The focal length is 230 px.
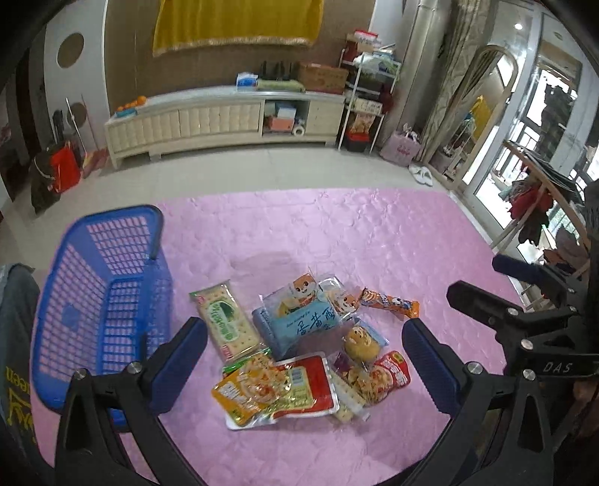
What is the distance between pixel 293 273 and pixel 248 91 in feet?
4.463

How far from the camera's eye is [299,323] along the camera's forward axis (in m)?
0.261

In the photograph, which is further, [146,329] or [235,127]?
[235,127]

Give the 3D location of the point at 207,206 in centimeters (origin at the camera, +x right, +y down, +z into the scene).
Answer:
(-19.6, -9.1, 43.1)

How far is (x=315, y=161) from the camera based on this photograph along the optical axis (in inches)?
57.23

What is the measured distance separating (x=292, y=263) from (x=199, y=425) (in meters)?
0.284

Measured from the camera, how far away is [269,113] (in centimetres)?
134.4

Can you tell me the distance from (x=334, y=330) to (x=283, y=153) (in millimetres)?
1400

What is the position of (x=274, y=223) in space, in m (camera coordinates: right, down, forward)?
(-0.056, -0.053, 0.429)

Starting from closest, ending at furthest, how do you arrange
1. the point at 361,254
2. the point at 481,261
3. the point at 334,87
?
the point at 361,254 < the point at 481,261 < the point at 334,87

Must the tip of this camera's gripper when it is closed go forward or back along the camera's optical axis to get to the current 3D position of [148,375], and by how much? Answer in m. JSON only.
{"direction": "back", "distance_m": 0.071}

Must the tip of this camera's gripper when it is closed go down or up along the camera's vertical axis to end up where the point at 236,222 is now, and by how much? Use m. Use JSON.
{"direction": "up", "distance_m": 0.089}

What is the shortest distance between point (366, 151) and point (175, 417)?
1.927m

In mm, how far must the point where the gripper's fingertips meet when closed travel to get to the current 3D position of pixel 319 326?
141

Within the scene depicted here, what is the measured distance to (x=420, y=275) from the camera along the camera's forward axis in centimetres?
40.1

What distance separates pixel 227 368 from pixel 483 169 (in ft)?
6.649

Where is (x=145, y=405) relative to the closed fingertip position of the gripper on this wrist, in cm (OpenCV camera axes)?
(-4.9, 1.3, -8.4)

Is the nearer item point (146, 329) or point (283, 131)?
point (146, 329)

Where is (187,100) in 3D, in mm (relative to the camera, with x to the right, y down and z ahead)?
(-704, -917, 1036)

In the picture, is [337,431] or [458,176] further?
[458,176]

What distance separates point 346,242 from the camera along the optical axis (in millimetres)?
425

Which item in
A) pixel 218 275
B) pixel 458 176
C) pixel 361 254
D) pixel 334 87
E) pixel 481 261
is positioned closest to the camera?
pixel 218 275

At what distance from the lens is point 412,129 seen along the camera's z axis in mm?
1571

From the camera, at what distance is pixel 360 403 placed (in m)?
0.229

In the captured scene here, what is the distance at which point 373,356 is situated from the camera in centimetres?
27.0

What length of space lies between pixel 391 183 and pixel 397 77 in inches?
32.61

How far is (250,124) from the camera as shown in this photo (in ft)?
4.351
